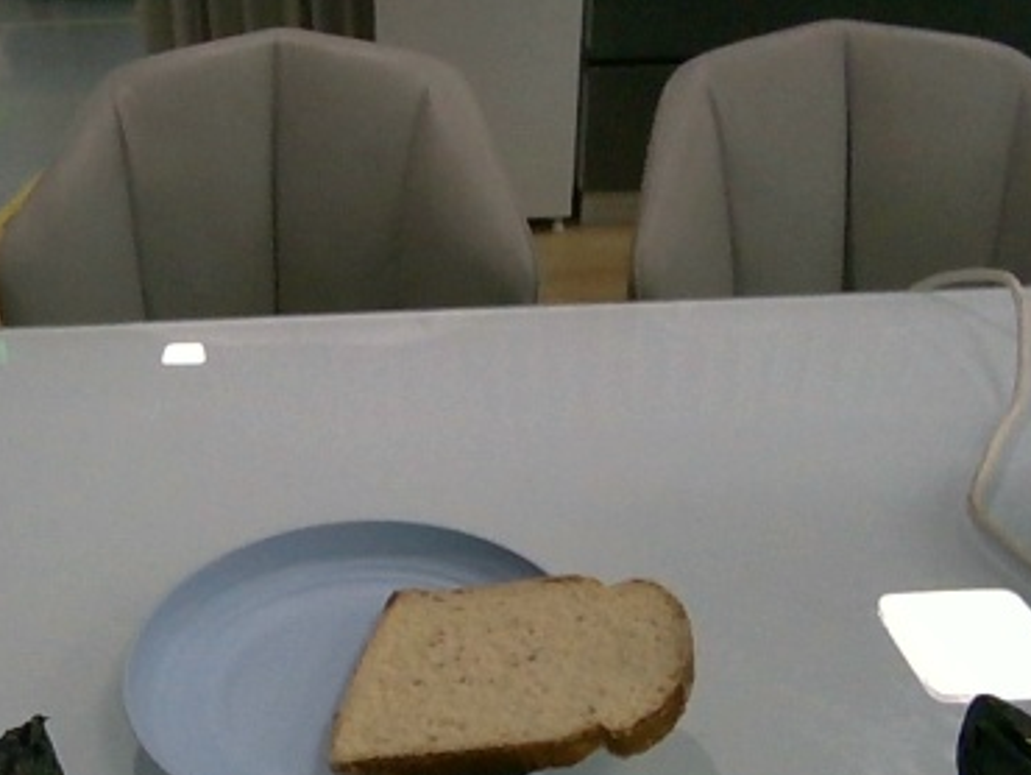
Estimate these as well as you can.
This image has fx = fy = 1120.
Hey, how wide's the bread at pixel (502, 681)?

13.7 cm

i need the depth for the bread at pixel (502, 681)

43.3 cm

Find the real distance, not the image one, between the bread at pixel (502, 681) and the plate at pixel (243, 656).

13.1 cm

